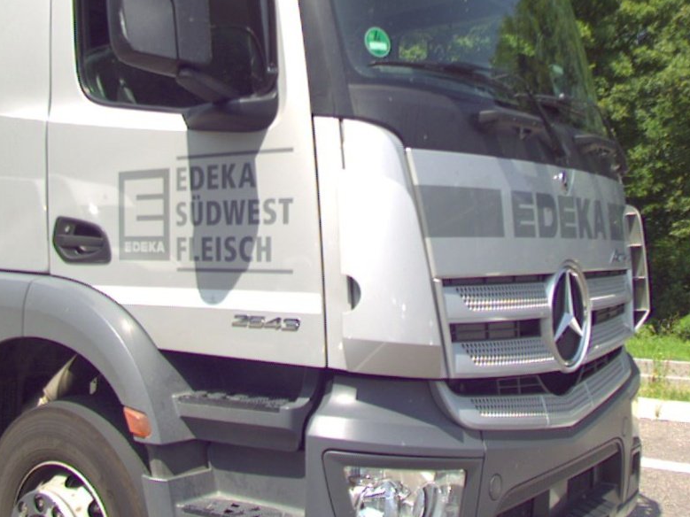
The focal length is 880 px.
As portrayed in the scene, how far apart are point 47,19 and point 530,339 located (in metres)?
1.97

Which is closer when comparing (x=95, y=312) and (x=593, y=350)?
(x=95, y=312)

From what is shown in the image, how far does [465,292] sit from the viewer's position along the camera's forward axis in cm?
244

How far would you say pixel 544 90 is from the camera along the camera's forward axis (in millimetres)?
3064

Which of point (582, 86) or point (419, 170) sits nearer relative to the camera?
point (419, 170)

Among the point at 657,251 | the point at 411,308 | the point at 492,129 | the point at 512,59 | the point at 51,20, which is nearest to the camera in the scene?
the point at 411,308

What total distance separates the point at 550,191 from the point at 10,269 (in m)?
1.92

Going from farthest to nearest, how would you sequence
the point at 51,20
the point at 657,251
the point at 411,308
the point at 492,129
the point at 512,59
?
the point at 657,251
the point at 51,20
the point at 512,59
the point at 492,129
the point at 411,308

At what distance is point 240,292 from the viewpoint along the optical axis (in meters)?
2.46

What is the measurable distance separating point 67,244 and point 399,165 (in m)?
1.22

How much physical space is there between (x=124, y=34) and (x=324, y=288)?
3.90 feet

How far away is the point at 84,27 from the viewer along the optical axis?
2.96 m

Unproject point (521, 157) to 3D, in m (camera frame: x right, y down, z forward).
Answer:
(0.54, -0.30, 2.78)

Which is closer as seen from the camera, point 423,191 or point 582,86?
point 423,191

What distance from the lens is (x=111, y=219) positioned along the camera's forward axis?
2.86 metres

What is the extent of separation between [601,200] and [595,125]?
261 millimetres

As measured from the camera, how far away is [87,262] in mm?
2916

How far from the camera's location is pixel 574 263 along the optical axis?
294 cm

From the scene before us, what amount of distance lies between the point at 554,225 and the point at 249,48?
2.24 m

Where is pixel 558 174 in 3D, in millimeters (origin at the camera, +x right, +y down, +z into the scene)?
(674, -261, 2895)

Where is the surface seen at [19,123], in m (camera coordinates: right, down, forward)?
(-1.19, -0.48, 3.13)

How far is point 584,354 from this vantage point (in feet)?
9.96

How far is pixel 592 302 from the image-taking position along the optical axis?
10.0 ft
